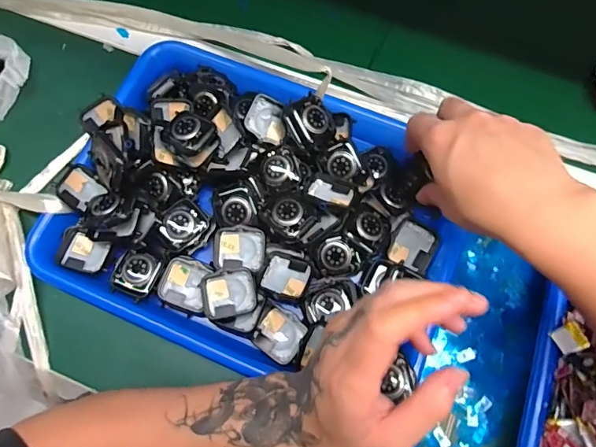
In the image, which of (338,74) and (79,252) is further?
(338,74)

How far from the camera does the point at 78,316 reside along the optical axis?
368 millimetres

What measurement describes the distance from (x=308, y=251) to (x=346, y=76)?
186 mm

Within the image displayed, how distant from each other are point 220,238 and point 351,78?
208mm

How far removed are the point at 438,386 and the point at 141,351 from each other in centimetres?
25.4

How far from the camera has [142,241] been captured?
349mm

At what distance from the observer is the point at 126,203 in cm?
35.7

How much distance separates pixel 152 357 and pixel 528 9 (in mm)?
949

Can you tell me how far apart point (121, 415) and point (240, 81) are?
30.1 centimetres

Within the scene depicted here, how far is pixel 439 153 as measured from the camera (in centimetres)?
30.4

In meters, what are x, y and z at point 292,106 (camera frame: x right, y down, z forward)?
(-0.005, -0.101, 0.379)

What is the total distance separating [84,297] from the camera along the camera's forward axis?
0.350m

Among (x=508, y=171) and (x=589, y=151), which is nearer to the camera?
(x=508, y=171)

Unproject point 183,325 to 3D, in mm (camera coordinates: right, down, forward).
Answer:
(-96, 85, 362)

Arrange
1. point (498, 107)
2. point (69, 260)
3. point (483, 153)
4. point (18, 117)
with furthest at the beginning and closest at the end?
point (498, 107)
point (18, 117)
point (69, 260)
point (483, 153)

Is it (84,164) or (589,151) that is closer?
(84,164)

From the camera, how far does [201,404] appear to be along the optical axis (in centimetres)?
29.8

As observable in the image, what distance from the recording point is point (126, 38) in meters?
0.450

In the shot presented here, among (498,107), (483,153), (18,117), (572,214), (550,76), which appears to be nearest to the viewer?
(572,214)

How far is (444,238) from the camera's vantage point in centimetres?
37.5

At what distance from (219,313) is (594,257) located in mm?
250

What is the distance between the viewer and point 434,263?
0.371 metres

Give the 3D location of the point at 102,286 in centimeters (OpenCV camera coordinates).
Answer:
(-15.9, 5.2, 35.0)
